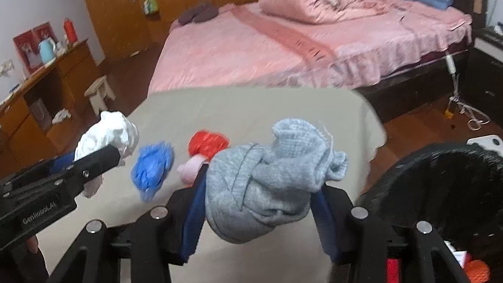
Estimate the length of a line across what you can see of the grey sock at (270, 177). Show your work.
Real size ≈ 4.2 cm
Endpoints: (253, 143), (294, 222)
Size in the image = √((294 - 253)² + (222 - 143)²) = 89 px
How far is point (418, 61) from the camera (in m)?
0.95
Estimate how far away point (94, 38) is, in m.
2.96
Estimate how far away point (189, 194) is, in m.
0.09
